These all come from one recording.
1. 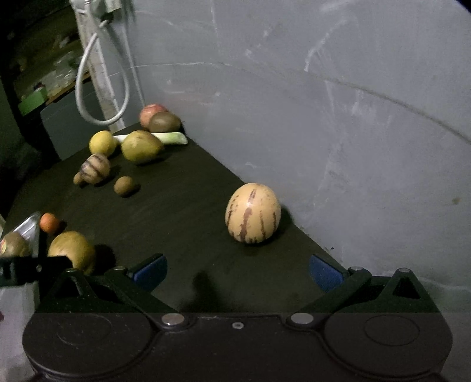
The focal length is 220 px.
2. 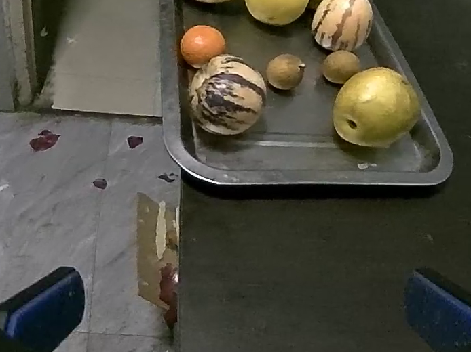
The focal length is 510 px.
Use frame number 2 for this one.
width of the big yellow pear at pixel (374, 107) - 6.1cm
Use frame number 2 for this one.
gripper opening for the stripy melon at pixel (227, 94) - 4.9cm
